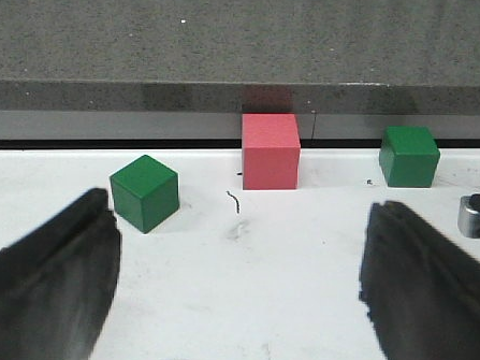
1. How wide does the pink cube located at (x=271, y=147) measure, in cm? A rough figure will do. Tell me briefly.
Looks like 6 cm.
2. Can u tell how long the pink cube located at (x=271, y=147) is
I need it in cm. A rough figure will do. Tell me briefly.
Estimated 8 cm.
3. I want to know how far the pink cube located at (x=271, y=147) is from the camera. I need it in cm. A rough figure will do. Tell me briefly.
The pink cube located at (x=271, y=147) sits about 54 cm away.
